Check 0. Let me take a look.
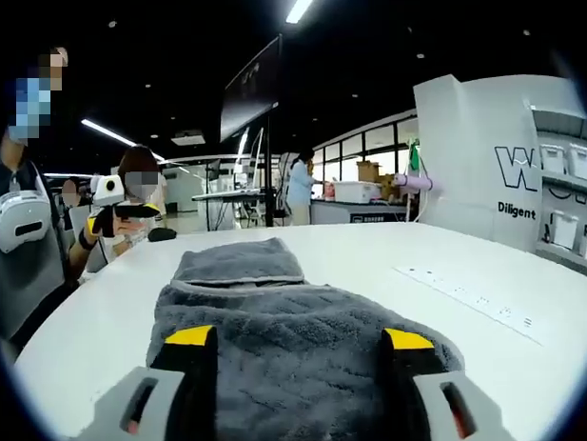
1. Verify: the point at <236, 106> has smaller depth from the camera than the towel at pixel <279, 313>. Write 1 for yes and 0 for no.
0
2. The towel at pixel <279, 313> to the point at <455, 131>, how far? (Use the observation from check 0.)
Approximately 2.80 m.
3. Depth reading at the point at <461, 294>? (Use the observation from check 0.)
Approximately 0.20 m.
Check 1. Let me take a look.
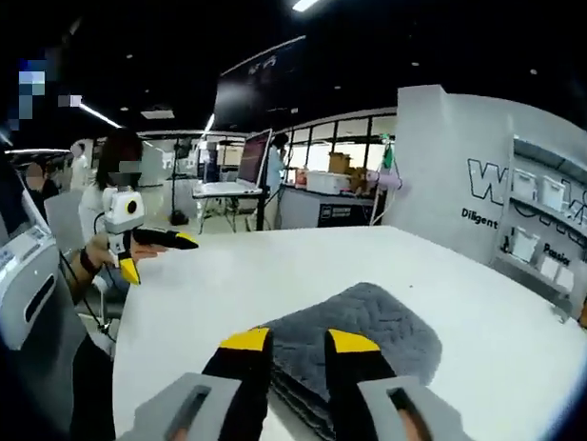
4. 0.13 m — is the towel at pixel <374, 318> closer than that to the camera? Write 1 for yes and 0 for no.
0
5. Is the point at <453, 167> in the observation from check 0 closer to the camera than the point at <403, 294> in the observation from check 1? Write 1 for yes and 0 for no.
0
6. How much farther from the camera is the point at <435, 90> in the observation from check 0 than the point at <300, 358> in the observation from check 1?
1.61 m.
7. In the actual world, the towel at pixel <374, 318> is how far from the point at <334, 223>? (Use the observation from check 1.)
Approximately 2.39 m.
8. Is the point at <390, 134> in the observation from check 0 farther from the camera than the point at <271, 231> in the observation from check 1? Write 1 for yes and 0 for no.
1
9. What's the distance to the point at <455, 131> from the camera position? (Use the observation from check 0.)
Approximately 1.69 m.
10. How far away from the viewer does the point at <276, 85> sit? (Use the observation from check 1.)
Approximately 0.63 m.
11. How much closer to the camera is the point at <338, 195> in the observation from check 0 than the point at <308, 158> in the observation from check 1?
3.10 m.
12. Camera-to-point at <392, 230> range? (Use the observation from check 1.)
Approximately 0.99 m.
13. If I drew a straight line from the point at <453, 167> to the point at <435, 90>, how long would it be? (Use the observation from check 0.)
Approximately 1.11 m.
